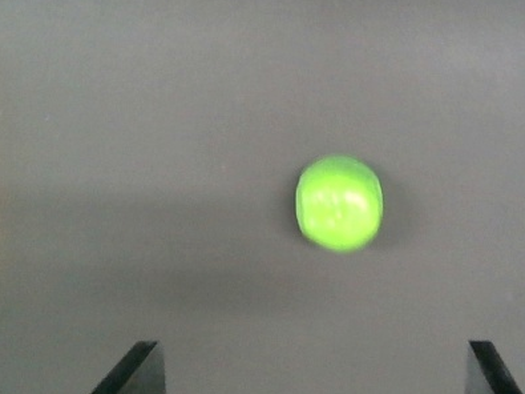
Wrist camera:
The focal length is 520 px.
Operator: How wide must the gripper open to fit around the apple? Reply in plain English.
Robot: The apple: about 0.070 meters.
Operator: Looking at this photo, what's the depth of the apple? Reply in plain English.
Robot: It's about 0.399 meters away.
